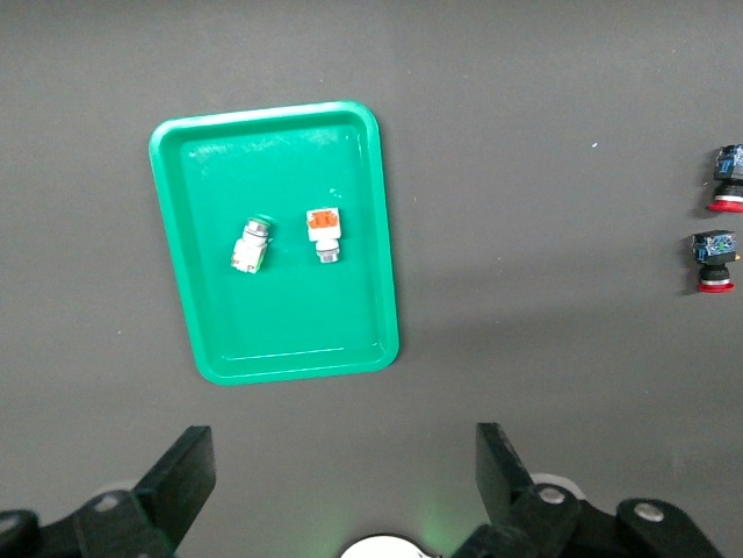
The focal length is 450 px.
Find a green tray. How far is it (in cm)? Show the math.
Pixel: (303, 319)
Endpoints: (260, 109), (290, 379)
Apparent size = √((290 − 260)² + (379 − 109)²) = 272 px
True size ≈ 33.1 cm
Depth = focal length × true size ÷ apparent size = 450 × 33.1 ÷ 272 = 54.8 cm
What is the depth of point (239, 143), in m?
0.54
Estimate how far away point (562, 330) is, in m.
0.61
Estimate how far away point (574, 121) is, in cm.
53.6
